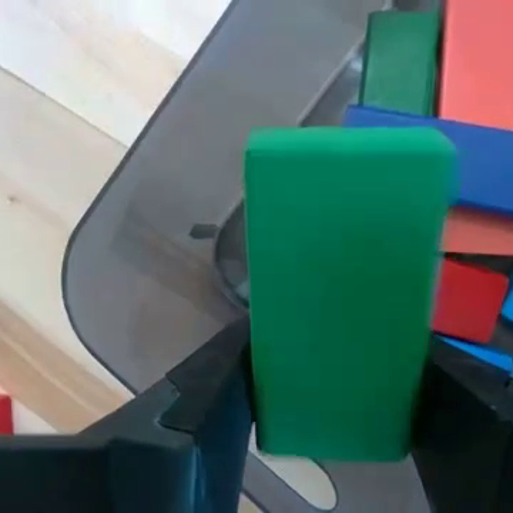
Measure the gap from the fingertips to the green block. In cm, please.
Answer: 3.3 cm
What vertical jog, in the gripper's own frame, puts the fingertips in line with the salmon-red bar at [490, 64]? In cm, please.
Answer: up by 6.3 cm
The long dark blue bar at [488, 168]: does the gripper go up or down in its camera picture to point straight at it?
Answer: up
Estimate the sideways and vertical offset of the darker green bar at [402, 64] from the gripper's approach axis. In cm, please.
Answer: right by 3.1 cm, up by 6.3 cm
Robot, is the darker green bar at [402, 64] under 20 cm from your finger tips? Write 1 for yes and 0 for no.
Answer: 1
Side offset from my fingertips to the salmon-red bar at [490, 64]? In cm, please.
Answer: right by 5.8 cm
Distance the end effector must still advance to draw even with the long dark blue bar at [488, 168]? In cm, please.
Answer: 4.5 cm
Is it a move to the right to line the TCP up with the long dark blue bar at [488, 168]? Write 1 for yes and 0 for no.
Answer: 1
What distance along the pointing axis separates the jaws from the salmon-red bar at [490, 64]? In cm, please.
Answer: 6.5 cm
